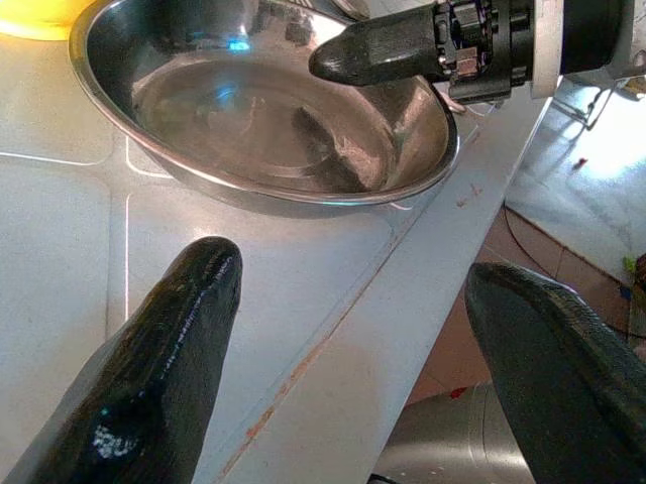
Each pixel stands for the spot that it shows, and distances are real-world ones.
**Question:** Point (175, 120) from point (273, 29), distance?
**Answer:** 9.1 centimetres

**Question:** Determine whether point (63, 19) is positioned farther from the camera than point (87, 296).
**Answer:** yes

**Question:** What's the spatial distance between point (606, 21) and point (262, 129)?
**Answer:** 15.0 centimetres

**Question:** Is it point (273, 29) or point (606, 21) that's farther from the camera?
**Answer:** point (273, 29)

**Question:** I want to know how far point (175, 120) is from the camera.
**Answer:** 18.5 centimetres

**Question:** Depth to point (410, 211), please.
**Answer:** 19.3 centimetres

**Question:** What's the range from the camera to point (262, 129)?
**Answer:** 20.0 centimetres

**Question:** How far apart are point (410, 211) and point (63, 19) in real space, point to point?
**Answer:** 17.7 centimetres

